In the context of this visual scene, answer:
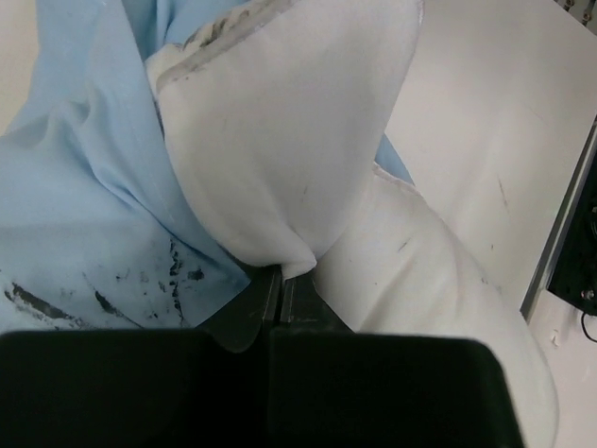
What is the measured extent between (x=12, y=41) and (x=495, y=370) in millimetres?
356

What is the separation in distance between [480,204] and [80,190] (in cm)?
34.1

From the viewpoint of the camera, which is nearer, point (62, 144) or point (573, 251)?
point (62, 144)

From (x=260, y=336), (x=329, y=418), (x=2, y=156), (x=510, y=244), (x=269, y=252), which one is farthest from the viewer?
(x=510, y=244)

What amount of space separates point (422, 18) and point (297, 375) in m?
0.405

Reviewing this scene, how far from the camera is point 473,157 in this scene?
36.5 cm

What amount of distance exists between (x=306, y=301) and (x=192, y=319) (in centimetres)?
10.9

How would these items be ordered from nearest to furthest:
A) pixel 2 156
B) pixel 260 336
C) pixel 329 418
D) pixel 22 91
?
pixel 329 418 < pixel 260 336 < pixel 2 156 < pixel 22 91

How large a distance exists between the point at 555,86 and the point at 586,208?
0.134 metres

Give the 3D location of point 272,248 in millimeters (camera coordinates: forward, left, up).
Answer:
(118, 8, -8)

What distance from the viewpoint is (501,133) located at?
37.4 cm

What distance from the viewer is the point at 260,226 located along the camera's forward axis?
115 mm

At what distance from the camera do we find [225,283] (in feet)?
0.614

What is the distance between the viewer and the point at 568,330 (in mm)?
388

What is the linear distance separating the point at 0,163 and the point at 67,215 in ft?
0.119

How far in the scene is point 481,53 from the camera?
372mm

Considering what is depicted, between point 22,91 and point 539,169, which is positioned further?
point 539,169

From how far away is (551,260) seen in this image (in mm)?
384

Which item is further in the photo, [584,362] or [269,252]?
[584,362]

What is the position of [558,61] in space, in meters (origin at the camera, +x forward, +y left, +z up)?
(0.397, -0.281, 0.175)

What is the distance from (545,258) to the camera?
15.07 inches

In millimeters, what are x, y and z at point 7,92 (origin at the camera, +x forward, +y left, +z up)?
(266, 210, 95)

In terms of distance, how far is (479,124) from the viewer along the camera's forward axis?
36.8 cm
